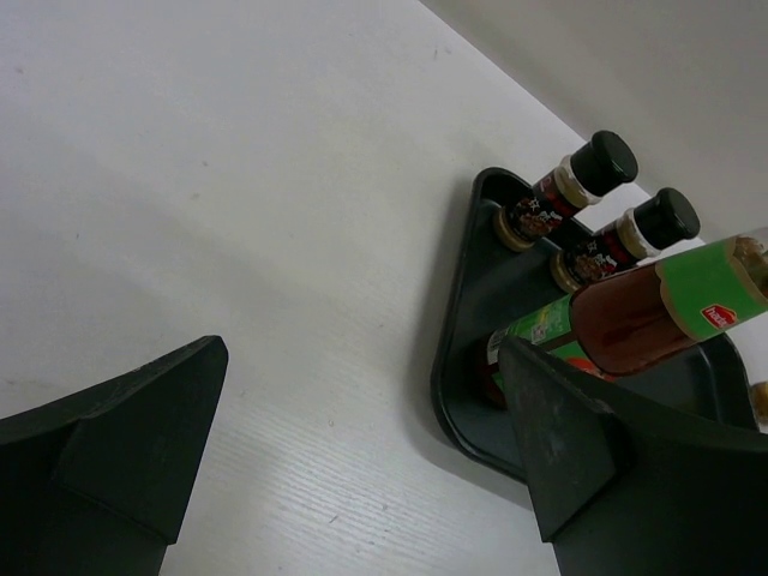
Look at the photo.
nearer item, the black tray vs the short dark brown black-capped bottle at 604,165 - the short dark brown black-capped bottle
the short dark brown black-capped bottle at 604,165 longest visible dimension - 108 mm
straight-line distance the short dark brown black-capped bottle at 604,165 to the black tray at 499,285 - 108 mm
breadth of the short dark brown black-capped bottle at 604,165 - 35 mm
